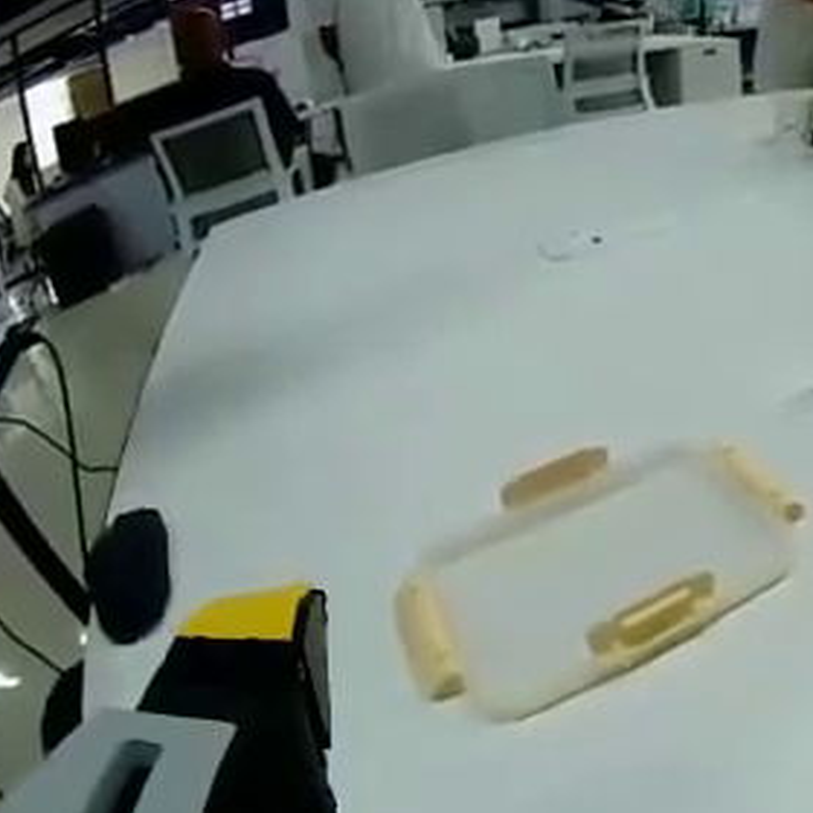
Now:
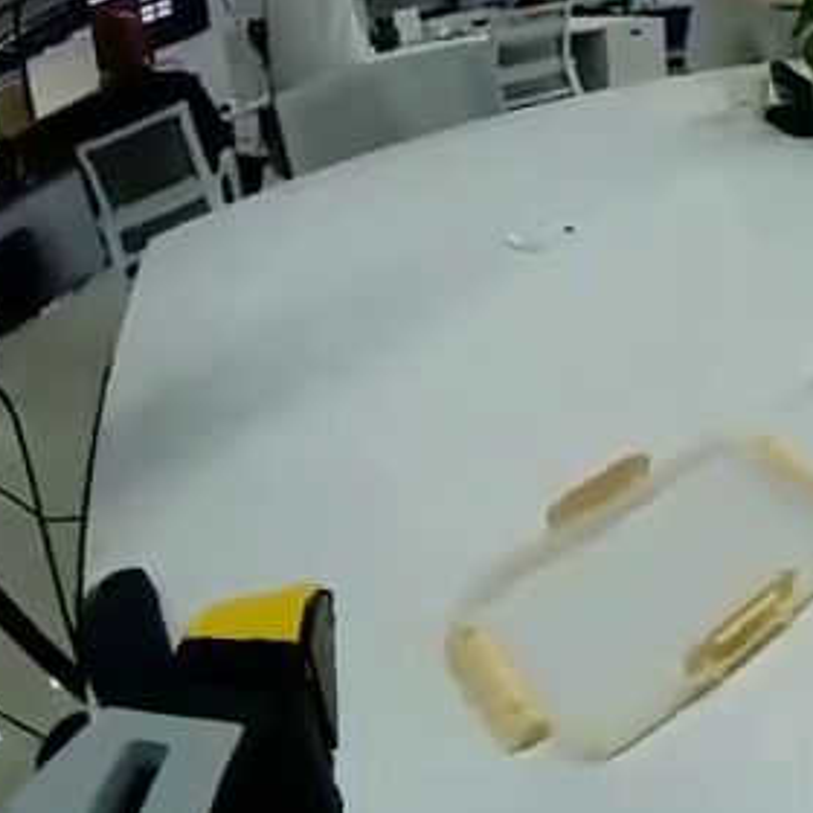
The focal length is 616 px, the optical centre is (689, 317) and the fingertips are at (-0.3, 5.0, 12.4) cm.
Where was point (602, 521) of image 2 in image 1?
[558, 507]
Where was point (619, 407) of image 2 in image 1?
[601, 408]
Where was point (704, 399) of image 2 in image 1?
[688, 405]
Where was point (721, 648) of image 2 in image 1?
[631, 634]
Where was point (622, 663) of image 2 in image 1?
[545, 636]
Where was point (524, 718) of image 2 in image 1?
[443, 670]
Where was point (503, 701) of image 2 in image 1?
[431, 653]
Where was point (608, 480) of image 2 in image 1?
[564, 468]
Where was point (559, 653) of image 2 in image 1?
[492, 619]
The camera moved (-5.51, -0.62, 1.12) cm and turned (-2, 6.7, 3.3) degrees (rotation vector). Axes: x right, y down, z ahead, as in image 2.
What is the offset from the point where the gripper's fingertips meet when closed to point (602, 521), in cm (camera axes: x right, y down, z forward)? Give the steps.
Same point in image 1: (558, 507)
Lens distortion: small
Corrected for the turn = (558, 507) rotated by (2, -6.7, -3.3) degrees = (493, 499)
Shift in x = 493 - 602 = -109 px
Pixels from centre = 493 - 689 = -196 px
Depth = (focal length × move right - pixels from centre × move ahead) / shift = (616 × (-5.51) - (-196) × 1.12) / (-109) = (-3394.16 - (-219.52)) / (-109) = -3174.64 / (-109) = 29.1 cm
Right of the camera ≈ -4.3 cm
Down from the camera ≈ 10.1 cm
Offset = (right, down, depth) - fingertips = (-4.3, 10.1, 29.1) - (-0.3, 5.0, 12.4) = (-4.0, 5.1, 16.7) cm
Between the fingers? no
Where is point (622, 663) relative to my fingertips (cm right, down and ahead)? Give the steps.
Same point in image 1: (545, 636)
Lens distortion: significant, but it mostly cancels in the depth
Corrected for the turn = (545, 636) rotated by (2, -6.7, -3.3) degrees = (489, 629)
Shift in x = 489 - 622 = -133 px
Pixels from centre = 489 - 689 = -200 px
Depth = (focal length × move right - pixels from centre × move ahead) / shift = (616 × (-5.51) - (-200) × 1.12) / (-133) = (-3394.16 - (-224)) / (-133) = -3170.16 / (-133) = 23.8 cm
Right of the camera ≈ -2.9 cm
Down from the camera ≈ 15.2 cm
Offset = (right, down, depth) - fingertips = (-2.9, 15.2, 23.8) - (-0.3, 5.0, 12.4) = (-2.6, 10.2, 11.4) cm
Between the fingers? no
